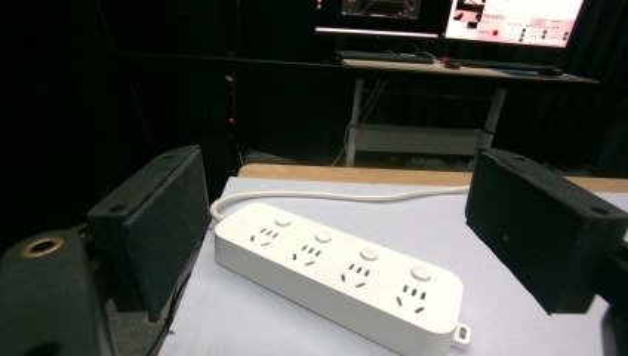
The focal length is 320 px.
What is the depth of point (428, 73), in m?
1.074
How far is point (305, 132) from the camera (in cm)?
211.5
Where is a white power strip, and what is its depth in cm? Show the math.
Position in the image: (378, 291)
Opposite edges: (216, 235), (469, 328)
Apparent size = sqrt((469 - 216)^2 + (328 - 235)^2) = 270 px
Physical size: about 20.8 cm
Distance = focal length * physical size / apparent size = 320 * 20.8 / 270 = 24.7 cm
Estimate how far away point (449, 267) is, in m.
0.304
